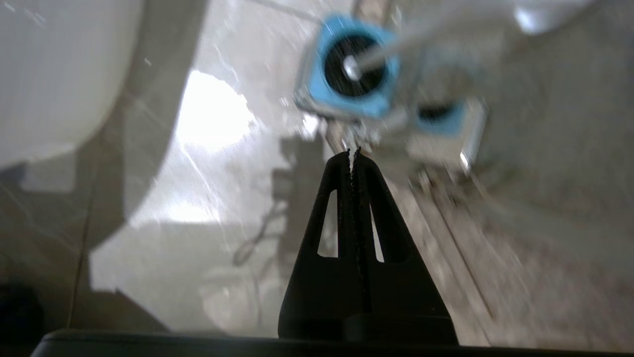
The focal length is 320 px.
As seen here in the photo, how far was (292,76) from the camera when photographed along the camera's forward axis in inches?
20.68

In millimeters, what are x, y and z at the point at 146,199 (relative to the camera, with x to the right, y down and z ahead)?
(-272, 33, 503)

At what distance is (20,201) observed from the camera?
1.563 feet

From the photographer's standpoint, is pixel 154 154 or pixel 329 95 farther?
pixel 154 154

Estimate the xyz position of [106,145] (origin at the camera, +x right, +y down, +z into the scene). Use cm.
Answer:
(-32.0, -5.0, 47.8)

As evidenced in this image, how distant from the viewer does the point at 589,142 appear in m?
0.660

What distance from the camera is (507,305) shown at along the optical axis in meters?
0.674

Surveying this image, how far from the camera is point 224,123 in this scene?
0.513m

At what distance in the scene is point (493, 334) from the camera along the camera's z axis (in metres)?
0.674

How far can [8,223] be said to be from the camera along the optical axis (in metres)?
0.476

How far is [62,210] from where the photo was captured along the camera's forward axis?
484mm

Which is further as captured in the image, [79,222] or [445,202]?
[445,202]

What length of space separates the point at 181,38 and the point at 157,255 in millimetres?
347

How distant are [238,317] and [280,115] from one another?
367 mm

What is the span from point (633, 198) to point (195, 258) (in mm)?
945

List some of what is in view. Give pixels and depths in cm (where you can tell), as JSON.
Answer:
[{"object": "brush handle", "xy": [396, 41]}, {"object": "holder", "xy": [381, 98], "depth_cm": 38.3}]

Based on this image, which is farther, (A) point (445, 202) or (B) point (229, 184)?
(A) point (445, 202)

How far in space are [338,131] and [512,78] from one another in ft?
1.189
